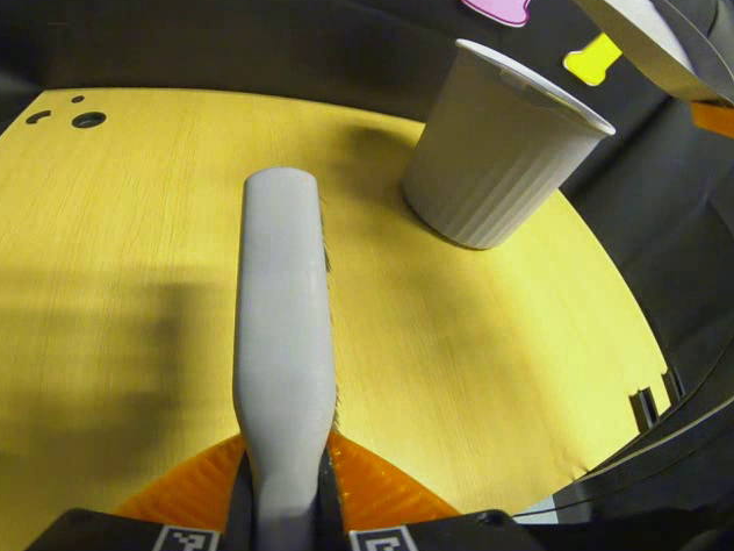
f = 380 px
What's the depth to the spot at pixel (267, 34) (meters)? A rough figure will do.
Approximately 0.47 m.
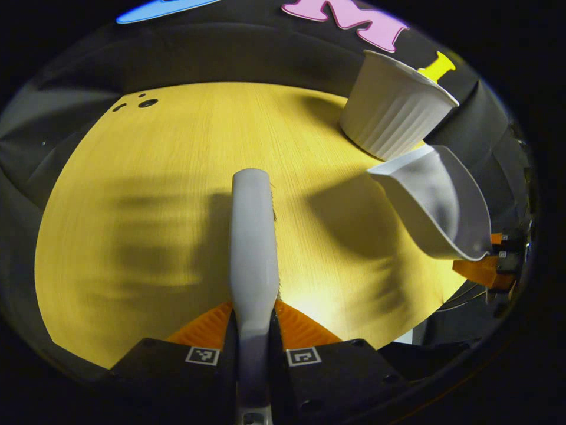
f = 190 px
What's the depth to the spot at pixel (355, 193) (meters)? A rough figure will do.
Approximately 0.29 m.
